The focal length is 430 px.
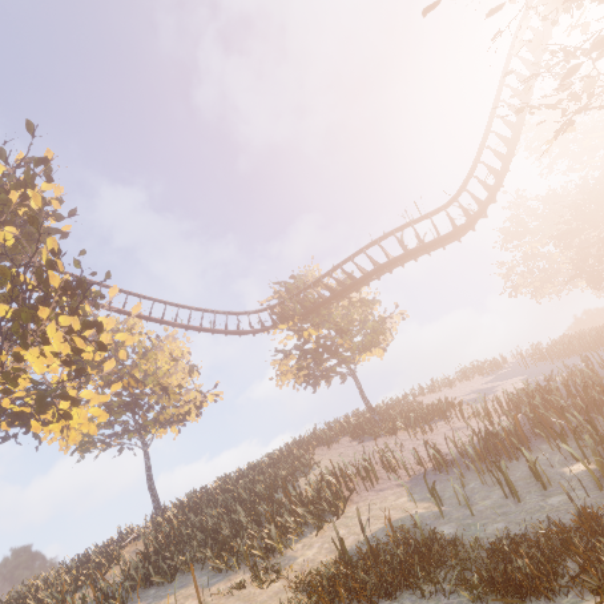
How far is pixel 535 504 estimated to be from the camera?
9.73 m

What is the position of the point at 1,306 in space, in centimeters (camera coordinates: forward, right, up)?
(1264, -969, -16)

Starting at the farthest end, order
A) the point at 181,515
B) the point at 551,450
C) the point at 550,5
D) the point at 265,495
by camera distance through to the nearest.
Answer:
the point at 181,515 → the point at 265,495 → the point at 551,450 → the point at 550,5

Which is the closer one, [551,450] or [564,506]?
[564,506]

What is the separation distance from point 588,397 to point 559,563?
30.0ft

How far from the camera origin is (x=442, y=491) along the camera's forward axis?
42.8ft

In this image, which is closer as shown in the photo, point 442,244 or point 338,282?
point 442,244

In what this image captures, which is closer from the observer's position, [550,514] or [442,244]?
[550,514]

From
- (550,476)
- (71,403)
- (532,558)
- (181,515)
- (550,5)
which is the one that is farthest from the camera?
(181,515)

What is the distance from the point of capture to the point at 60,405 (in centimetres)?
1649

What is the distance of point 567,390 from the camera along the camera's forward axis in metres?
15.4

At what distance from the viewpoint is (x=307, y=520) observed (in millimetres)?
13977

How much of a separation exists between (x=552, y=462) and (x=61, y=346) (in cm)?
1467

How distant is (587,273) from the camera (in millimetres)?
38593

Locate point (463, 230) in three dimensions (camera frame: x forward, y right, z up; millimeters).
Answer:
(21818, 7691, 3488)

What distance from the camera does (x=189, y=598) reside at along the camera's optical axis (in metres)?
12.2

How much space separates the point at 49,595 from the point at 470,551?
62.7ft

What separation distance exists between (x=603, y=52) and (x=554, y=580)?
32.0 feet

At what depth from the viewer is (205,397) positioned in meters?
29.8

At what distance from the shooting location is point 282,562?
1227 cm

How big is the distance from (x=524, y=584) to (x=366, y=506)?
821 cm

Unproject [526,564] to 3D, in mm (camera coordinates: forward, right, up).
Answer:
(6474, 3080, -3685)

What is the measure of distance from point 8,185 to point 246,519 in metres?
18.0
